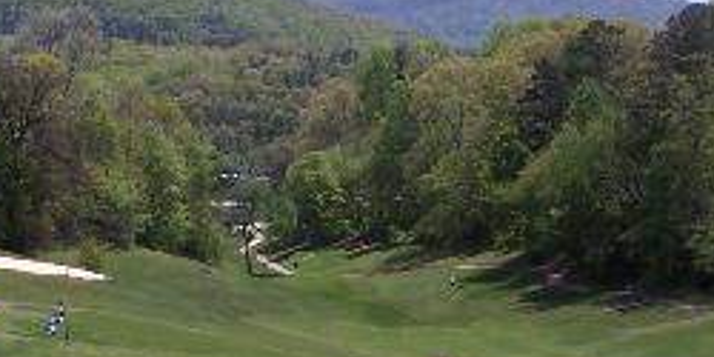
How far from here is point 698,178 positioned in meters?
82.4

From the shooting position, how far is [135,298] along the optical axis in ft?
205

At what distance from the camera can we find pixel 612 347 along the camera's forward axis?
7070 cm

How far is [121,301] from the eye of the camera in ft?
194

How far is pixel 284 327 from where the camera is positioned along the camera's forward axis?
7415 cm

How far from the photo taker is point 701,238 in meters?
77.0

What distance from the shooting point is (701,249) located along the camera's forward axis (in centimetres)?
7610

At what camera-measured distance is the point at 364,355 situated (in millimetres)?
56185

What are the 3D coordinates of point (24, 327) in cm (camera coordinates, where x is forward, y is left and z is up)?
(3639, 776, -347)

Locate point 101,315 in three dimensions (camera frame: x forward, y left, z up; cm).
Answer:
(4181, 681, -366)

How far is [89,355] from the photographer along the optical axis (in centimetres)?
3242
